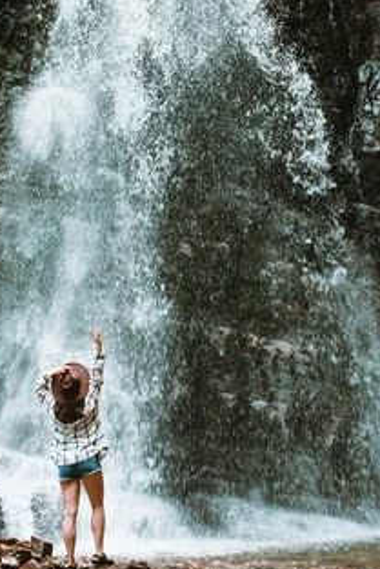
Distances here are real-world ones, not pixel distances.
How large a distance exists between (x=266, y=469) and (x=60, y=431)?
435 cm

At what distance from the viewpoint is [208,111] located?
12.0 metres

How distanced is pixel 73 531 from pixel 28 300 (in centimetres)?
531

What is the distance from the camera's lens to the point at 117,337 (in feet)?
34.8

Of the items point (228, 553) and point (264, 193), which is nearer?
point (228, 553)

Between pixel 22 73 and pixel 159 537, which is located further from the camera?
pixel 22 73

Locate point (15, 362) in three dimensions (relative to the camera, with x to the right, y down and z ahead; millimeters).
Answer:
(-2413, 1063, 10577)

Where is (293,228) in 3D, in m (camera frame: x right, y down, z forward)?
(1.57, -0.86, 11.43)

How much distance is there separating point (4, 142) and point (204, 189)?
328cm

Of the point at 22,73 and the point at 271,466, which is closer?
the point at 271,466

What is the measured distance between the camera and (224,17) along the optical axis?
41.3 feet

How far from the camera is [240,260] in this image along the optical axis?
434 inches

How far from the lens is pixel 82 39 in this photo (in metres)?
12.7

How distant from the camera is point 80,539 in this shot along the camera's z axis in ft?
27.5

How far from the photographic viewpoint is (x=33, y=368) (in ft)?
34.6

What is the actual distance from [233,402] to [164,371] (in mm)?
1001

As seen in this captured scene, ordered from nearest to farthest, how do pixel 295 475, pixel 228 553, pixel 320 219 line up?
pixel 228 553, pixel 295 475, pixel 320 219

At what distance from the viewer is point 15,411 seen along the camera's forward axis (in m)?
10.3

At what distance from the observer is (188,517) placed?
9.15 m

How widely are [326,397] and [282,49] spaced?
5871mm

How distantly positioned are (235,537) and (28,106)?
727cm

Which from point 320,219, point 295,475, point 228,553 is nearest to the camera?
point 228,553

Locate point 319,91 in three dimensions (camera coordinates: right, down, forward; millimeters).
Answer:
(2153, -3208, 12328)
